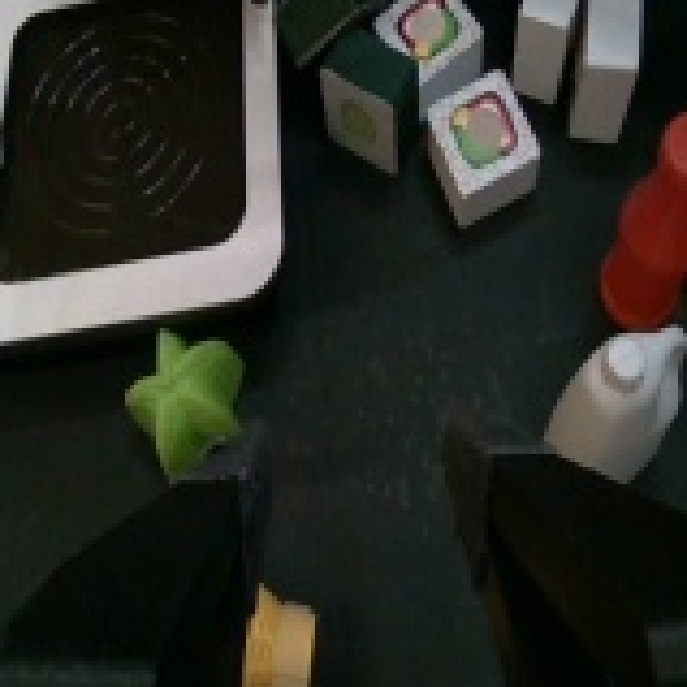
Query: Does the spot at (295, 533) sit beyond the 14 centimeters mark from the camera? (Y/N)
Result: Y
Query: Is the camera more than 40 centimeters away from the spot at (75, 429)? (Y/N)
Result: N
Query: Tell me the distance from the viewpoint to the stove at (92, 140).
Result: 30.6 centimeters
Query: Does the camera see the spot at (559, 585) from a shorter distance than the spot at (412, 283)? (Y/N)
Result: Y
